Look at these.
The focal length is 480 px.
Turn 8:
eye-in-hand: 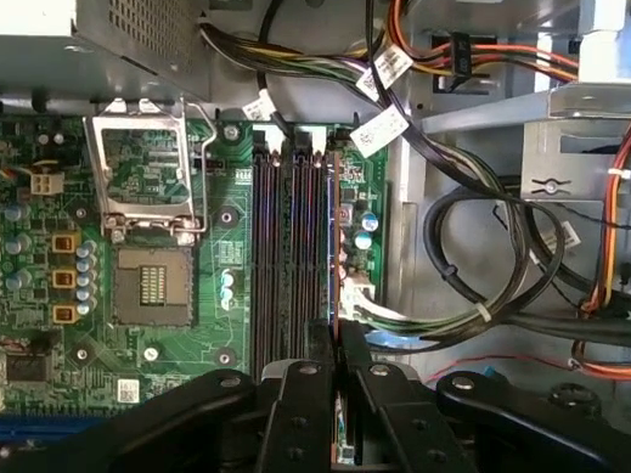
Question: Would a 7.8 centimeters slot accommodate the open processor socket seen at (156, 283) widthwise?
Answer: Yes

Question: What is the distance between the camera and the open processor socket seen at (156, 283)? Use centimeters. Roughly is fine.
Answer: 25 centimeters

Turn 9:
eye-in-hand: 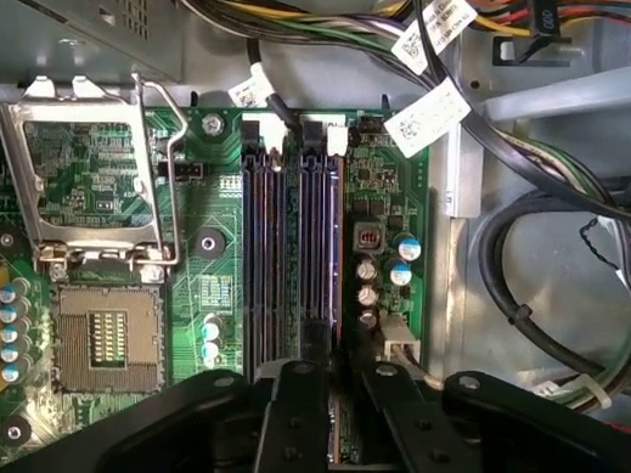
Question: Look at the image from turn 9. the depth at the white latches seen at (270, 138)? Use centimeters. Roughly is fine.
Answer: 16 centimeters

